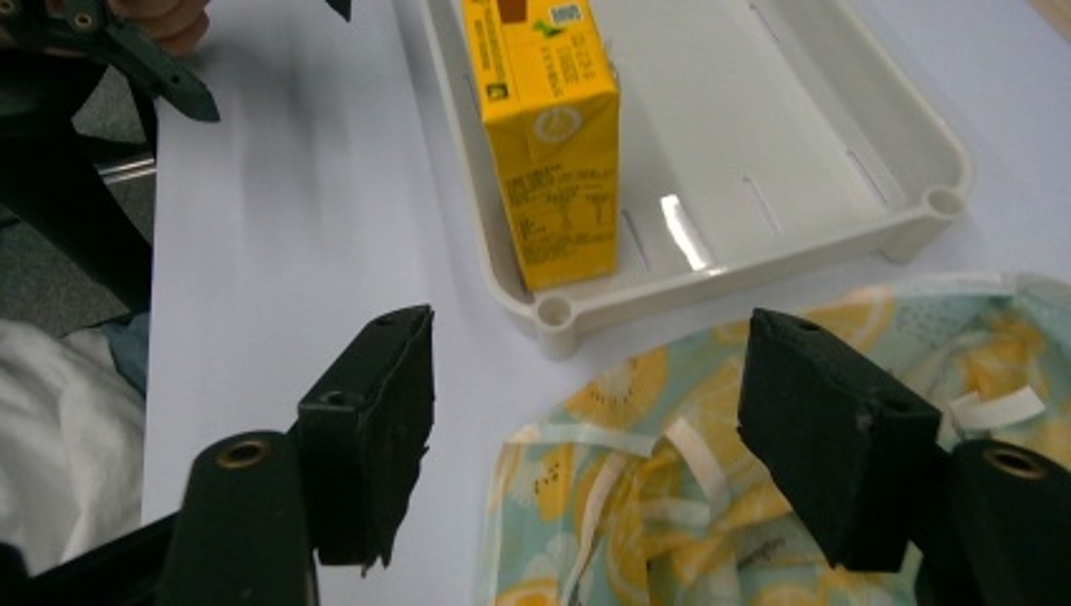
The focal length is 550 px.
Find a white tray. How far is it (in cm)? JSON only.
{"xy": [796, 170], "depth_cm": 27.1}
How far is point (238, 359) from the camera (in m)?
0.25
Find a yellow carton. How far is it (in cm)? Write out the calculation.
Location: (544, 82)
Edge pixels: (492, 148), (617, 116)
Apparent span = √((617 - 492)² + (148 - 116)²) = 129 px
Real span ≈ 3.9 cm
Distance from the camera = focal length · real span / apparent span = 550 · 3.9 / 129 = 16.6 cm
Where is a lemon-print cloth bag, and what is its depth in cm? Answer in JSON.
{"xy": [675, 534], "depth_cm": 17.0}
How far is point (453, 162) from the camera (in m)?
0.29
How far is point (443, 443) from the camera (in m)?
0.23
